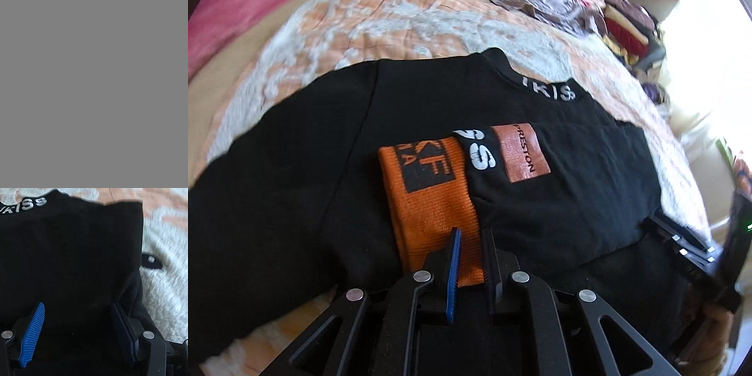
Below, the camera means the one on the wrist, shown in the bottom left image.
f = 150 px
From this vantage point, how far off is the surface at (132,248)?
13.8 centimetres
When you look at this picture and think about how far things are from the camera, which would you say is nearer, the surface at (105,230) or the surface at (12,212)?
the surface at (105,230)
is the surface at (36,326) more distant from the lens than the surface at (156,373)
yes
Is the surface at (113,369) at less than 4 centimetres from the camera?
no
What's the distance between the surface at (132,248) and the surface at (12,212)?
19.7 centimetres
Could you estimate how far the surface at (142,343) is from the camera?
7.7 centimetres
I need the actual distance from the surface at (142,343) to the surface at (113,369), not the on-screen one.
3.5 centimetres
